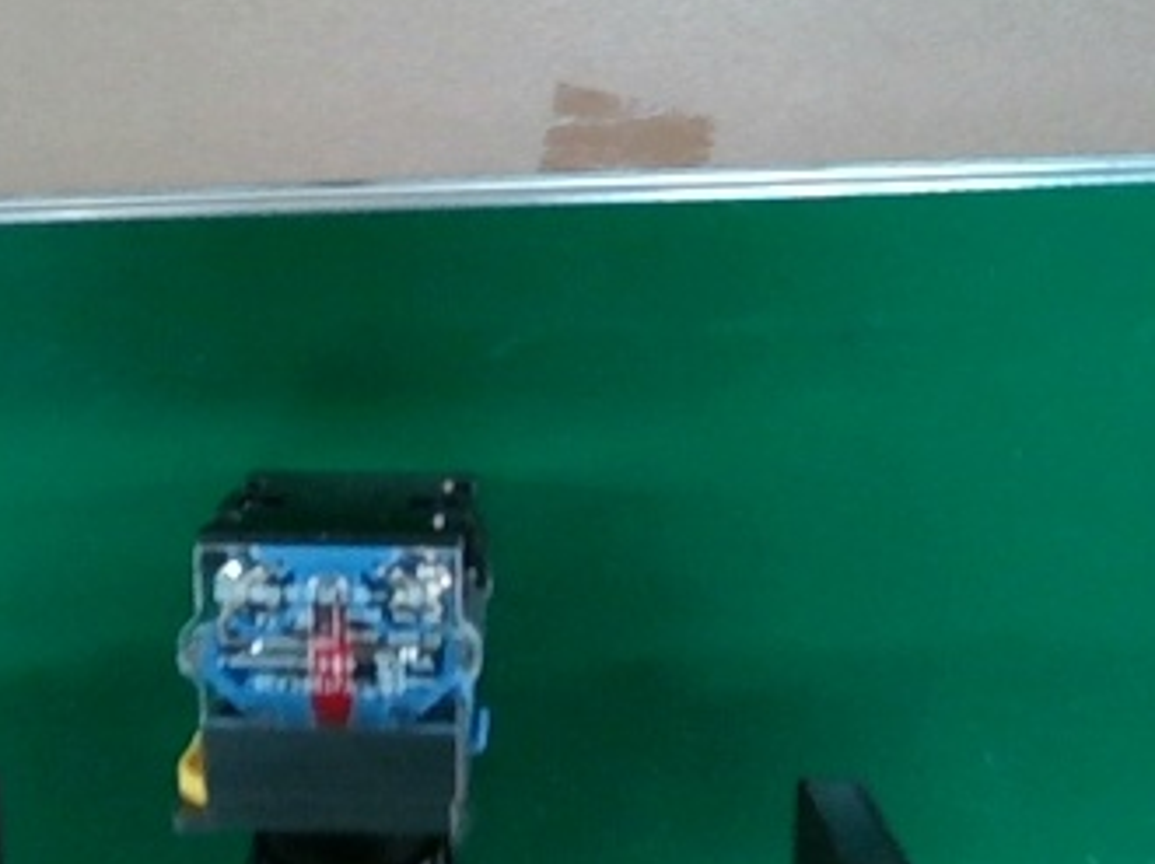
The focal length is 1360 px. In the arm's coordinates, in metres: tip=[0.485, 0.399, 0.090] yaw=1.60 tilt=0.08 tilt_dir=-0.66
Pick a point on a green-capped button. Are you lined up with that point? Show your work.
Green-capped button: pixel (334, 701)
Spot straight below the gripper: (410, 813)
Offset right in the image ≈ -0.006 m
Offset up in the image ≈ 0.023 m
Image right, in the arm's axes = (cos(yaw), sin(yaw)) = (cos(1.60), sin(1.60)) = (-0.029, 1.000)
Image up, in the arm's axes = (-sin(yaw), cos(yaw)) = (-1.000, -0.029)
Move = offset right × image right + offset up × image up = -0.006 × (-0.029, 1.000) + 0.023 × (-1.000, -0.029) = (-0.023, -0.007) m
New position = tip + move = (0.485, 0.399) + (-0.023, -0.007) = (0.462, 0.392) m
Length of the move = √((-0.023)² + (-0.007)²) = 0.024 m
Lined up (within 0.02 m)? 0.024 ≥ 0.02, so no
